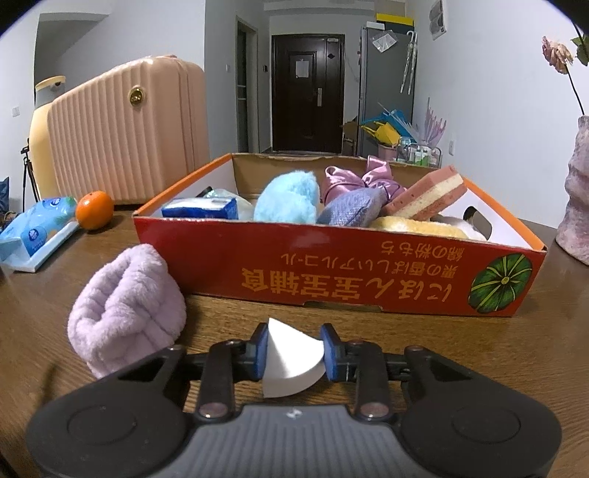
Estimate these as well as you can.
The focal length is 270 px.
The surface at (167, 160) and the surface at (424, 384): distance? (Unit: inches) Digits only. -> 15.3
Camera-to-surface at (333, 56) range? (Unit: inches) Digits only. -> 133.1
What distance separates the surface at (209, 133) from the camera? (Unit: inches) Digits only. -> 94.3
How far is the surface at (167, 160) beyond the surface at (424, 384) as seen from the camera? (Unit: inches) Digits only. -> 10.6
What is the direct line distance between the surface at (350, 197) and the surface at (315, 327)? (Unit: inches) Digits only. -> 3.9
